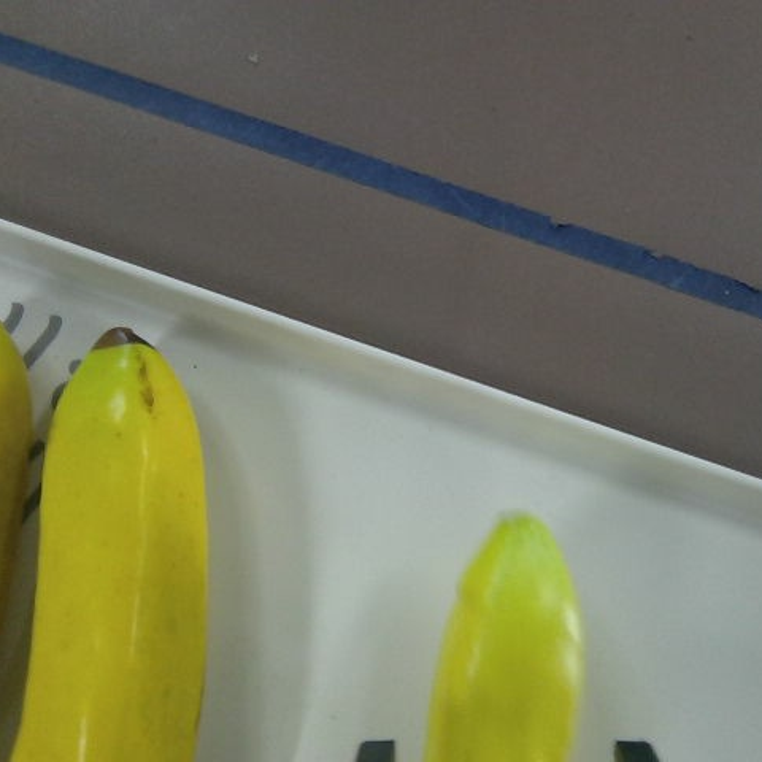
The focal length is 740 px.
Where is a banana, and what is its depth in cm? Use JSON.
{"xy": [113, 694], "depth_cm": 16.9}
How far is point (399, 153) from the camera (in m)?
0.232
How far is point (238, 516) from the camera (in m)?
0.207
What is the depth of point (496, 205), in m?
0.230
